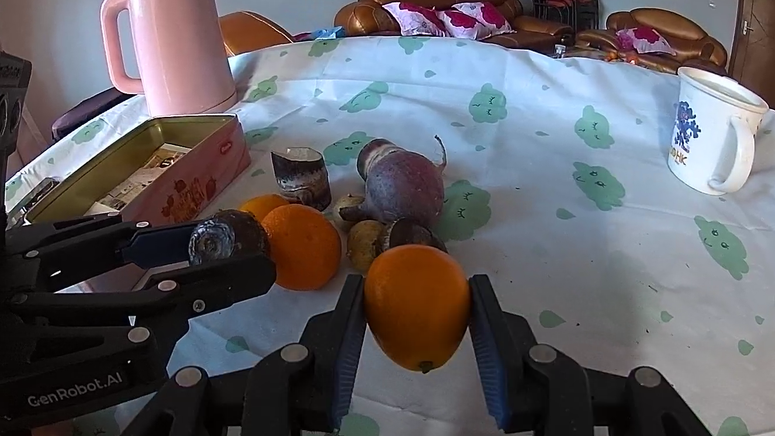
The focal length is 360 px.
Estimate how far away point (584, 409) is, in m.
0.056
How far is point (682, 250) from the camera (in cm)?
19.5
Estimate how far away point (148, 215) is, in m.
0.197
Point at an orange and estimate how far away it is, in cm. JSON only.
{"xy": [415, 286], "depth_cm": 10.0}
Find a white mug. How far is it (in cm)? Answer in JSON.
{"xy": [697, 152], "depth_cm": 24.1}
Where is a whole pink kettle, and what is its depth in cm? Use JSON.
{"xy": [184, 70], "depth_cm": 38.1}
